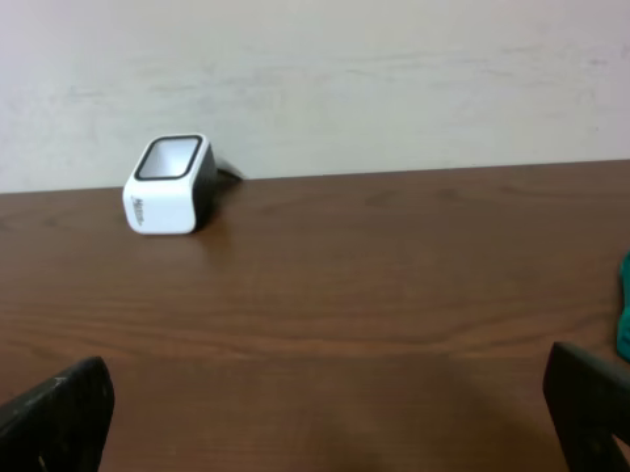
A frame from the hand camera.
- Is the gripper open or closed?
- It is open.
- Quick check: how far is pixel (330, 324) from the pale wall at pixel (429, 66)?
- 364 mm
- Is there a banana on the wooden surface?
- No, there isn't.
- Estimate depth: pixel (134, 445).
- 276 mm
- Pixel (150, 155) is further than pixel (437, 332) by how much?
- 190 mm
- In this picture, how far from the camera is the pale wall at pixel (429, 66)?
- 532 mm
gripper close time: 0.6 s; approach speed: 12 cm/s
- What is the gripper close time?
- 0.6 s
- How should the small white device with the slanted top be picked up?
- Grip it gently by its sides and watch for anything attached at the back.
